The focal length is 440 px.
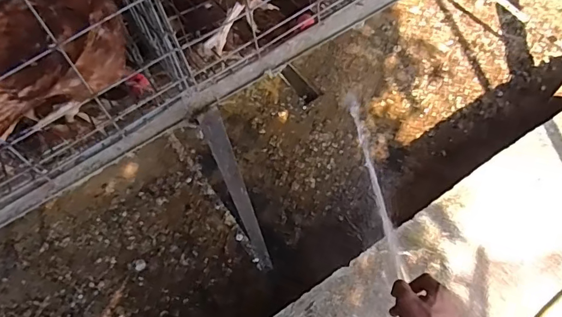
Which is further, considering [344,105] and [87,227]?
[344,105]

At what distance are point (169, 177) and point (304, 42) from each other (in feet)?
5.481

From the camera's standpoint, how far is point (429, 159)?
2.054m

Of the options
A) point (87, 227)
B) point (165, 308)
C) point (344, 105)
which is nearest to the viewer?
point (165, 308)

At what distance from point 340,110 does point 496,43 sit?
96.4cm

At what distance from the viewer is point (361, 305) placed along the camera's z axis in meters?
1.325

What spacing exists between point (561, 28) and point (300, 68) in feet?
4.810

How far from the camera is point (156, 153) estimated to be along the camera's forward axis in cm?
222.7

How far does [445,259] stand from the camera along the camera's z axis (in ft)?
4.574

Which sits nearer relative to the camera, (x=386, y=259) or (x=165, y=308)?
(x=386, y=259)

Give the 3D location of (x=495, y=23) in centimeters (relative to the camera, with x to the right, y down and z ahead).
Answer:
(123.2, -77.4, 251.8)

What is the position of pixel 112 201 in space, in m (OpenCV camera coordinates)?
(-0.812, 0.207, 2.112)

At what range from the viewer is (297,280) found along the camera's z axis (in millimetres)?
1858

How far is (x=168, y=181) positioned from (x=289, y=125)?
676 millimetres

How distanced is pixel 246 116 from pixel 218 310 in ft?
3.351

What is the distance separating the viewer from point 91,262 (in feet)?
6.322

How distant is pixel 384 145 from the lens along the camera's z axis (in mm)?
2135

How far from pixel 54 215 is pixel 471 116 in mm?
2076

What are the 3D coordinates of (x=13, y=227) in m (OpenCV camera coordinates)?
(-1.267, 0.327, 2.076)

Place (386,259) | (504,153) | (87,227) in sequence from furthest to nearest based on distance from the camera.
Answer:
(87,227)
(504,153)
(386,259)

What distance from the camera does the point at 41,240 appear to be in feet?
6.615

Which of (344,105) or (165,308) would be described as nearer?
(165,308)

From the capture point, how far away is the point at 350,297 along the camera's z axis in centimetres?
134.7
